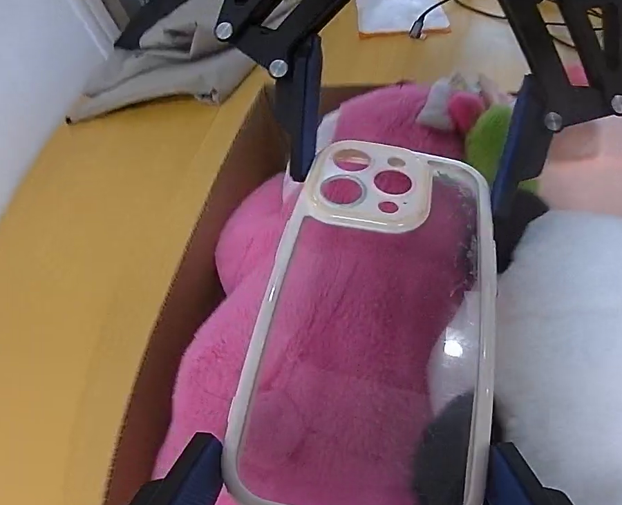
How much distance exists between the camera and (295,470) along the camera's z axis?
11.6 centimetres

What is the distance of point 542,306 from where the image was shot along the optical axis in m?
0.138

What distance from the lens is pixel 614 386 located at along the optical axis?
11.4cm

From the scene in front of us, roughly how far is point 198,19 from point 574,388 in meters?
0.641

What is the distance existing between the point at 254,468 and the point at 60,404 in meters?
0.326

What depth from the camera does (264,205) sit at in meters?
0.288

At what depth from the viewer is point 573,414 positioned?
0.117m

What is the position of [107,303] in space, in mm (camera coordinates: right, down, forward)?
(-200, 43, 384)

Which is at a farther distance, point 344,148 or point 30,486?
point 30,486

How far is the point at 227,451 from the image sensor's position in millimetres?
113

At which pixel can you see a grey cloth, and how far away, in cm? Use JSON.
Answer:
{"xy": [171, 64], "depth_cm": 54.4}

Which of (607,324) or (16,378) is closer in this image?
(607,324)

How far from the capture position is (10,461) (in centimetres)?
31.9

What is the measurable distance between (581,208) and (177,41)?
560mm

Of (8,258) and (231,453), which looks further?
(8,258)

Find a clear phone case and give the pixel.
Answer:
[372, 334]

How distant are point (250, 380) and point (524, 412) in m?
0.094

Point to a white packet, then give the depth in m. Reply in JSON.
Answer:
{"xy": [399, 9], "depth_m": 0.544}

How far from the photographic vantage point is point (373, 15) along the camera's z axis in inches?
21.51

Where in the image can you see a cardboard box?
(185, 292)

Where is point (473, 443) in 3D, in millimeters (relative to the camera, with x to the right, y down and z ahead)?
(48, 56, 111)
